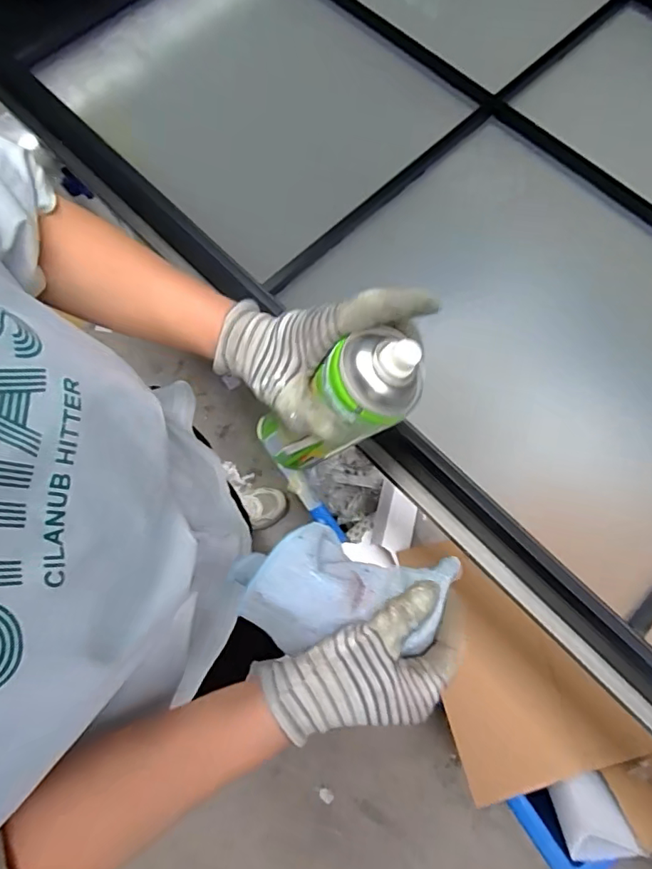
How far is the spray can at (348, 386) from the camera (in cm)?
37.4
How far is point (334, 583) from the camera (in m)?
0.339
